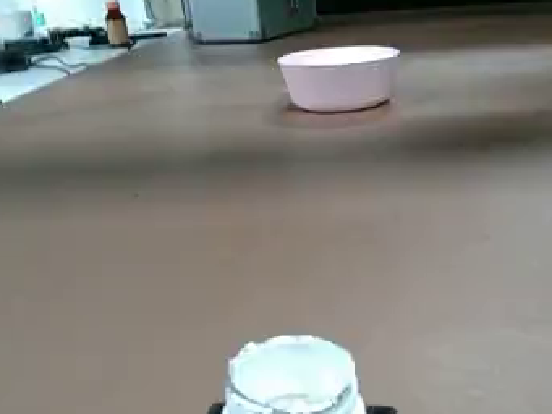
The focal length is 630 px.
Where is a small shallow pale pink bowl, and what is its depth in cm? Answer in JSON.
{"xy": [326, 78], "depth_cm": 57.7}
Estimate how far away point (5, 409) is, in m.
0.21
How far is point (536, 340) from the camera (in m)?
0.23
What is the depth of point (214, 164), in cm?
47.1
